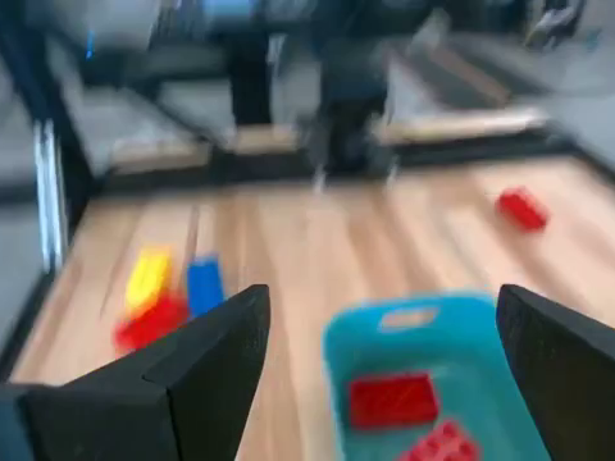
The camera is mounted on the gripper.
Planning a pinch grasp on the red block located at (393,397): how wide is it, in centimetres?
3.5 cm.

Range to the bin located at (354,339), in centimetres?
31.8 cm.

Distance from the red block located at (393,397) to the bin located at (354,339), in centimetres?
5.3 cm.

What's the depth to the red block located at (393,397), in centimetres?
31.4 cm.

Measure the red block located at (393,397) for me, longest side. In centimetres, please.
6.5 cm.

